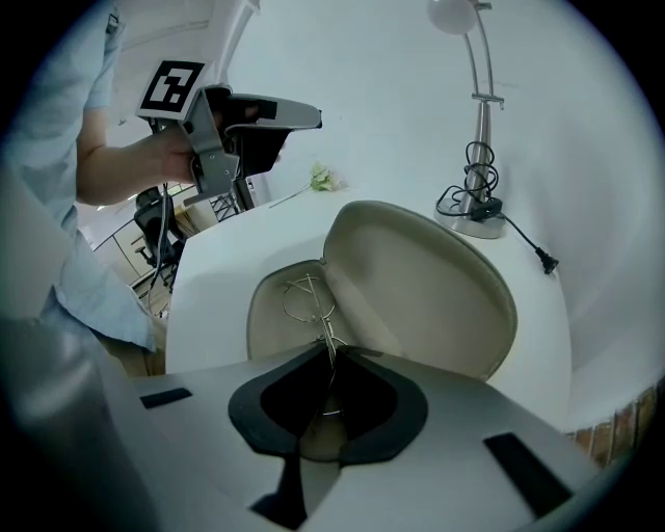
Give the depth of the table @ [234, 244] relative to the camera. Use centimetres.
32.0 cm

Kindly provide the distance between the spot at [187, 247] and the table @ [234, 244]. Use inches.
8.7 in

